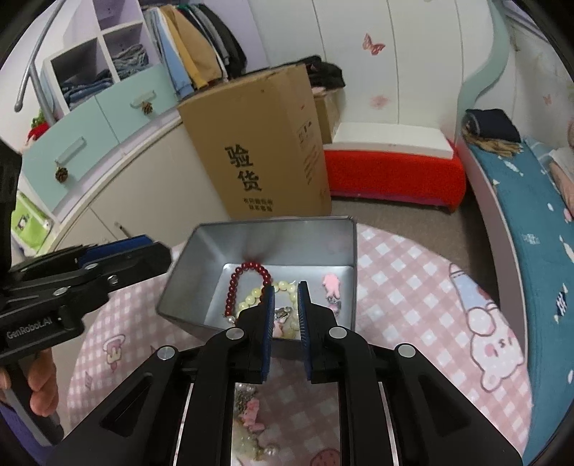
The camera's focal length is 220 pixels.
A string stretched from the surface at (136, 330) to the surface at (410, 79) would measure 1468 mm.
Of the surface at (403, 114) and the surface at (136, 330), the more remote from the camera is the surface at (403, 114).
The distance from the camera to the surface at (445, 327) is 140 mm.
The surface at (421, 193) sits 1005 mm from the camera.
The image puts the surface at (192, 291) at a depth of 189 mm.
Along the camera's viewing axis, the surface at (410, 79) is 831 mm out.
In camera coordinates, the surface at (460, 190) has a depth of 876 mm.
